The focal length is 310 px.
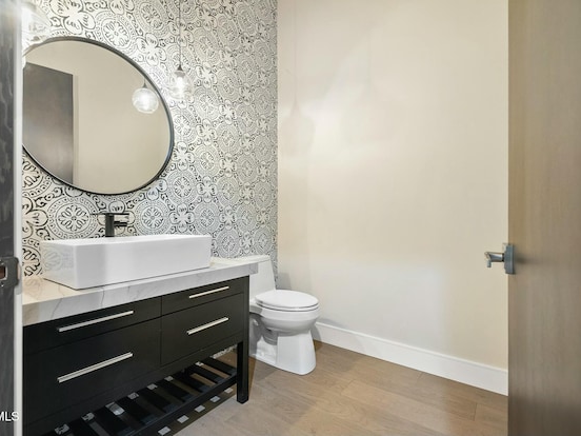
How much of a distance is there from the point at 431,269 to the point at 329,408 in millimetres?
1138

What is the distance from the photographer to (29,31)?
1.34 meters

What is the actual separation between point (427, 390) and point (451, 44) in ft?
7.44

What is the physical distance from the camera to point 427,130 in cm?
218

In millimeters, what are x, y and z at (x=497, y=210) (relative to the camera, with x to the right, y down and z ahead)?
(1287, -49, 1949)

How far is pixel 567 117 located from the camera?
525 mm

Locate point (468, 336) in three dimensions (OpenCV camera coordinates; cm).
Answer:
(118, 78, 206)

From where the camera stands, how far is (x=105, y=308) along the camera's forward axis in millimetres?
1163

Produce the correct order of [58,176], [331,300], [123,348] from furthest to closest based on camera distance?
[331,300] > [58,176] > [123,348]

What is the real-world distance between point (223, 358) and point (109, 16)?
7.68 feet

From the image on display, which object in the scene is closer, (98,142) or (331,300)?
(98,142)

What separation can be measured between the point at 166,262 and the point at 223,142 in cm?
121

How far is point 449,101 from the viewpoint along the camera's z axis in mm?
2098

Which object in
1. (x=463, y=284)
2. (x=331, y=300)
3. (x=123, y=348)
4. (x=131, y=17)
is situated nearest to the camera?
(x=123, y=348)

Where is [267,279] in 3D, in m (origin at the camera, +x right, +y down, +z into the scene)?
(-0.19, 0.51, 2.52)

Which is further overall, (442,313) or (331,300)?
(331,300)

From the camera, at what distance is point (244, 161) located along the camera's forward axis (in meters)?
2.54

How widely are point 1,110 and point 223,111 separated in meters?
1.81

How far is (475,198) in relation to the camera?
2.03 m

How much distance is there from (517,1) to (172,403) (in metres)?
2.12

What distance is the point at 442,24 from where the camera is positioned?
2113mm

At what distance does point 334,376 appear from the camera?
210 cm

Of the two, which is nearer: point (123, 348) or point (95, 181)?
point (123, 348)
